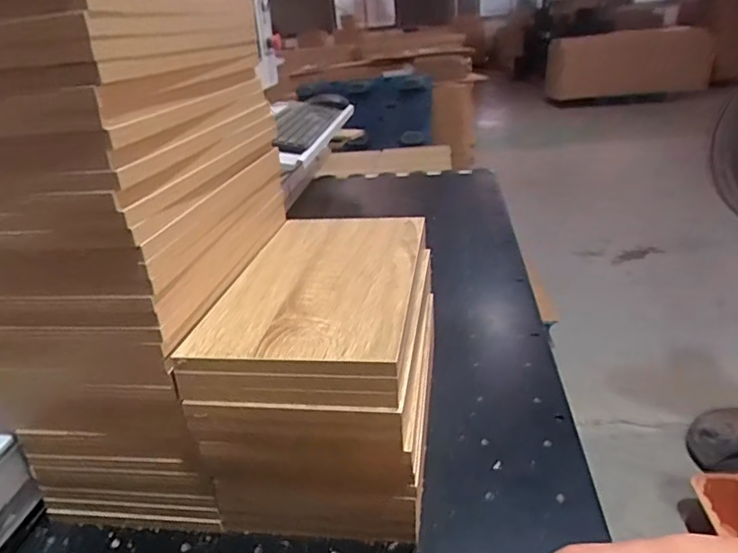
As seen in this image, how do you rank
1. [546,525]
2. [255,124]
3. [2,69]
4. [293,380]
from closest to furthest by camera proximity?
[2,69] < [293,380] < [546,525] < [255,124]

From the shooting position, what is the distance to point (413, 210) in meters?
1.615

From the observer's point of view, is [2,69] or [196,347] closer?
[2,69]

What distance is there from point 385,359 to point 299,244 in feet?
0.977

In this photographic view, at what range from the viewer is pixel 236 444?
51.9cm

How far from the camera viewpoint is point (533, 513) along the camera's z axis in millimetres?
566

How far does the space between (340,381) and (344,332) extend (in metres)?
0.050

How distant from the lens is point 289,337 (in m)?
0.502

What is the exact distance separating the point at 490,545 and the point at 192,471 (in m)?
0.293

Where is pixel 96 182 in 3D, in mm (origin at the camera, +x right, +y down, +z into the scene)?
(-203, -70, 419)

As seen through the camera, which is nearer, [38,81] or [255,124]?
[38,81]

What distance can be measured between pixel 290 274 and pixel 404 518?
10.99 inches

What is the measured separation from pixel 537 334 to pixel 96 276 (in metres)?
0.651

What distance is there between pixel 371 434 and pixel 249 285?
0.740 ft

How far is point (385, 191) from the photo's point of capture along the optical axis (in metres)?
1.661

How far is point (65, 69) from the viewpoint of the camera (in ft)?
1.252

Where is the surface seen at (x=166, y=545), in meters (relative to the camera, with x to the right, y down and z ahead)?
(-0.202, 0.269, 0.563)

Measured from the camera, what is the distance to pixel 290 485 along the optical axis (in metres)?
0.537

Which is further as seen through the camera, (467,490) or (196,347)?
(467,490)

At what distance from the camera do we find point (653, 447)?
72.11 inches

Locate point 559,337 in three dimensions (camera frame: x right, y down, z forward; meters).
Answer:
(0.770, 0.249, 2.276)

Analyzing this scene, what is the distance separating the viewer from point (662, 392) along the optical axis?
2.059 meters

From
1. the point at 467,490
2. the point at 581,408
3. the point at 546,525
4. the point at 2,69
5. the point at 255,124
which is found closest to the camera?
the point at 2,69
